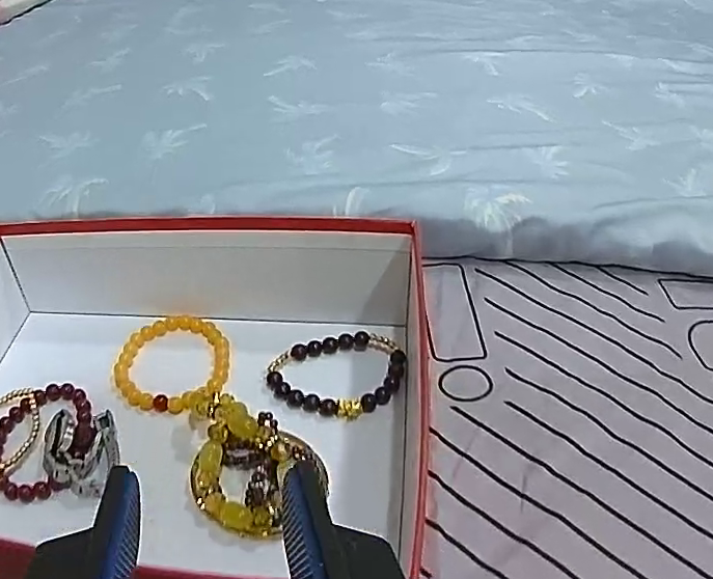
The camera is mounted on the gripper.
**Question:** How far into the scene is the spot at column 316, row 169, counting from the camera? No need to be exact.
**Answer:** 16in.

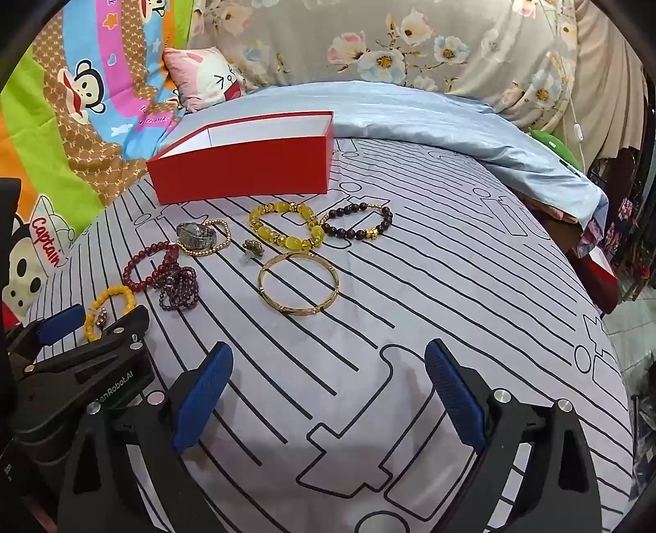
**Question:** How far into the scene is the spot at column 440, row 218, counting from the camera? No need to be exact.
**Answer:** 9in.

